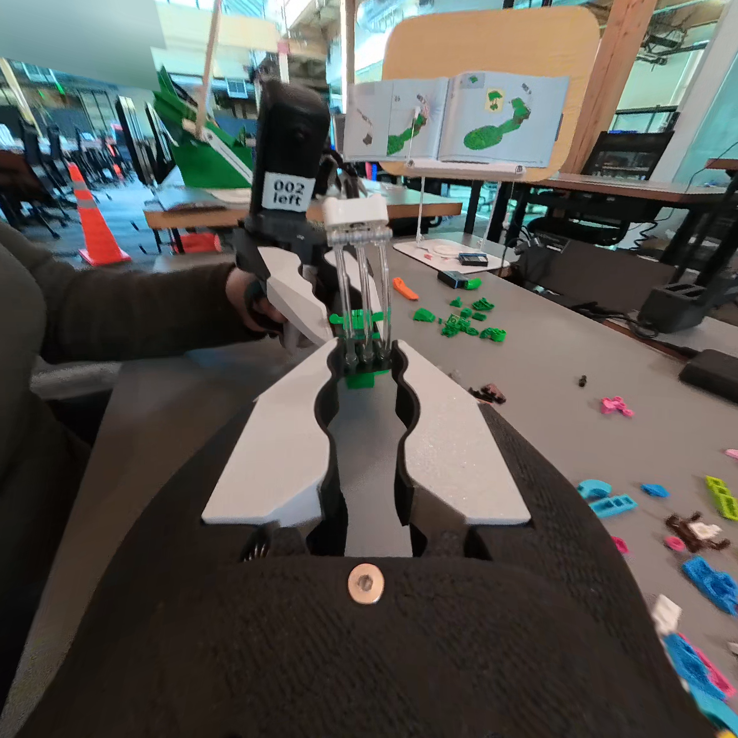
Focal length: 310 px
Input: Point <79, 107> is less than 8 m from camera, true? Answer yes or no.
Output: Yes
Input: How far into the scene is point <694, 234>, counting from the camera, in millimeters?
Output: About 1443 mm
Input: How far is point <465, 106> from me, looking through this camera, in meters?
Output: About 0.526 m
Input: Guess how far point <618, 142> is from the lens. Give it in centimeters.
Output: About 210.2 cm
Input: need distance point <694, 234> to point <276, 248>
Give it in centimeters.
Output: About 207.5 cm
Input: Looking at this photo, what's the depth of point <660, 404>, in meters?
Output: About 0.295 m
